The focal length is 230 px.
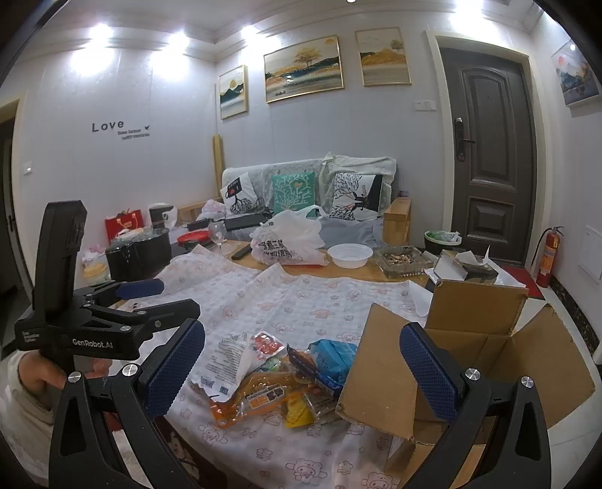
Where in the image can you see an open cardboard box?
[489,350]

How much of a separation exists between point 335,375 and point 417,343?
8.23 inches

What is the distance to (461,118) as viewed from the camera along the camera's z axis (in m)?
1.352

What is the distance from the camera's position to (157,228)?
2.606 ft

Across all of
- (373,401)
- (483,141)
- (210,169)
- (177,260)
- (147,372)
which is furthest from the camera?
(210,169)

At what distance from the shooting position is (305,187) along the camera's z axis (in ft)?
6.015

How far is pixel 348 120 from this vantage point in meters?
1.680

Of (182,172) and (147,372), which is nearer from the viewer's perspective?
(147,372)

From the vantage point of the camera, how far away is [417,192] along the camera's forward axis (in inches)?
64.65

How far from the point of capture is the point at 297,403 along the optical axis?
0.878ft

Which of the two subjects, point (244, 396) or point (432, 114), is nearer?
point (244, 396)

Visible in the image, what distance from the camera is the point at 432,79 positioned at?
1.197 meters

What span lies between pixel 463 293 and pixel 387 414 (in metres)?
0.157

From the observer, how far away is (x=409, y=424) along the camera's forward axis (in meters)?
0.136

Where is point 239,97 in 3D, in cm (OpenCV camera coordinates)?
(-65.7, -171.5, 201.9)

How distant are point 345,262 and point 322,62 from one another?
6.323 feet

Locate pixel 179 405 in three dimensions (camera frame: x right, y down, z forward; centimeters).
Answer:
(-18.4, 22.9, 26.4)

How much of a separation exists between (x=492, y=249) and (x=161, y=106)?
11.387 feet
